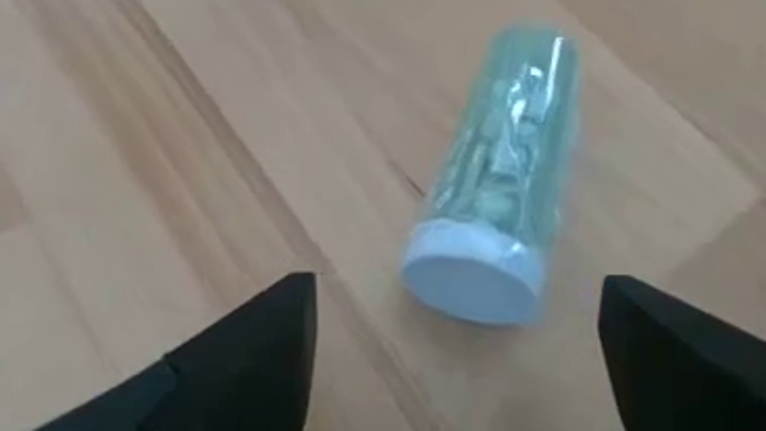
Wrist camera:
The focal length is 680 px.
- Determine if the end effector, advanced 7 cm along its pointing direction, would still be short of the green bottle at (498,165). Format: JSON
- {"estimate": false}
